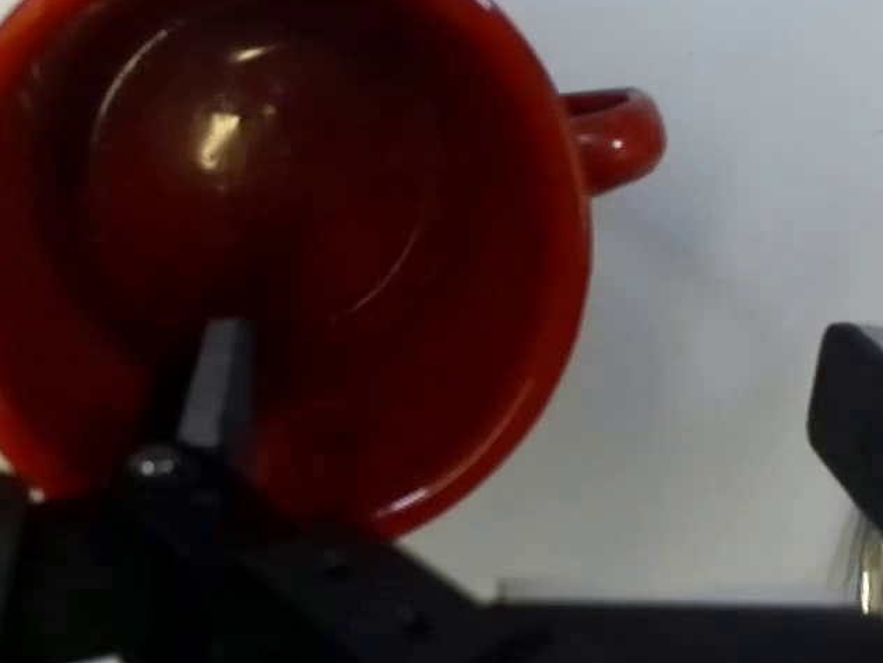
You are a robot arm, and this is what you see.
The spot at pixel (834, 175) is 0.0 inches above the work surface.
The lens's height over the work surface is 8.6 inches.
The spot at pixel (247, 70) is 0.6 inches above the work surface.
